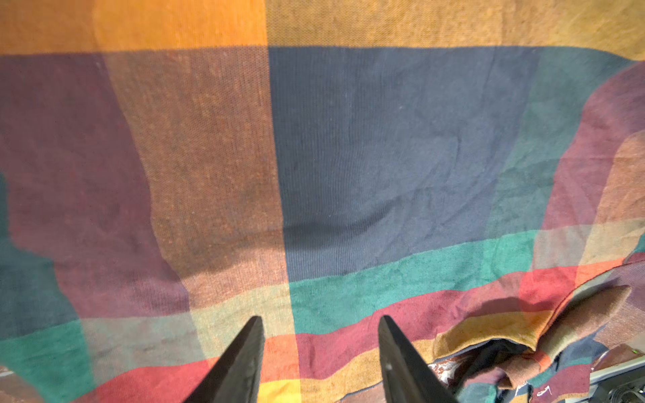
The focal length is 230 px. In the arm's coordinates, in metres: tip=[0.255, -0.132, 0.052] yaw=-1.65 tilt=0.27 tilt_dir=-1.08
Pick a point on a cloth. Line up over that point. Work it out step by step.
Cloth: pixel (321, 165)
Going straight down, the gripper lands at: (303, 273)
Error right in the image ≈ 0.009 m
Error up in the image ≈ 0.058 m
Image right, in the arm's axes = (cos(yaw), sin(yaw)) = (cos(-1.65), sin(-1.65)) = (-0.079, -0.997)
Image up, in the arm's axes = (-sin(yaw), cos(yaw)) = (0.997, -0.079)
Move = error right × image right + error up × image up = 0.009 × (-0.079, -0.997) + 0.058 × (0.997, -0.079) = (0.057, -0.014) m
Target = tip + move = (0.255, -0.132) + (0.057, -0.014) = (0.312, -0.146) m
Distance to move = √(0.057² + (-0.014)²) = 0.059 m
Lined up before the move (within 0.02 m)? 0.059 ≥ 0.02, so no
